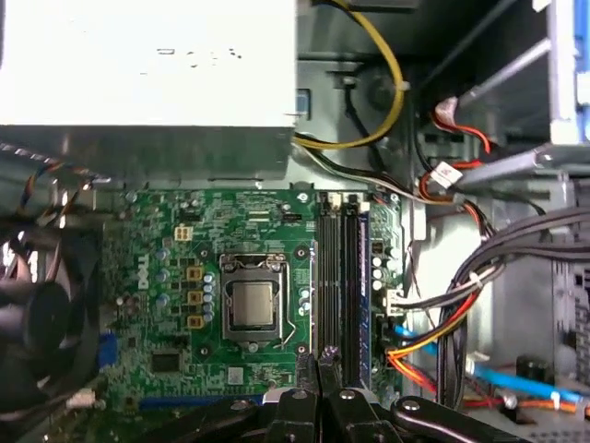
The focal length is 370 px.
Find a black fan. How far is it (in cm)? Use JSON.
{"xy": [50, 313], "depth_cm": 18.1}
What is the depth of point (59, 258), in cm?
19.6
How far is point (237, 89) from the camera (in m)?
0.144
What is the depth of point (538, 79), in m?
0.189
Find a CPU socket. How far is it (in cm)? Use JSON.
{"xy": [254, 279], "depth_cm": 27.8}
